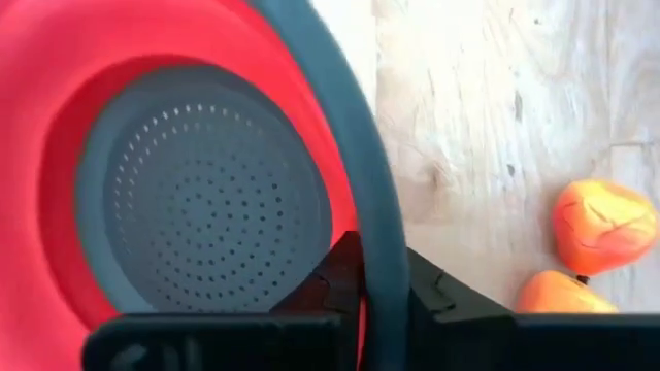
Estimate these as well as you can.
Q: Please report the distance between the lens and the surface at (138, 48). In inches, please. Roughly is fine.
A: 5 in
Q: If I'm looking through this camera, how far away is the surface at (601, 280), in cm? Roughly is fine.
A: 13 cm
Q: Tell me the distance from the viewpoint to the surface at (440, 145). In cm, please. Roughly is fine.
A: 15 cm
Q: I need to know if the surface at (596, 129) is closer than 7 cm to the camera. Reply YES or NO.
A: NO
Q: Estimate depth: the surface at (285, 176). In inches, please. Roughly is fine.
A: 5 in
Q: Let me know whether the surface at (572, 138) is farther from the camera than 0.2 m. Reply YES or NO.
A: NO
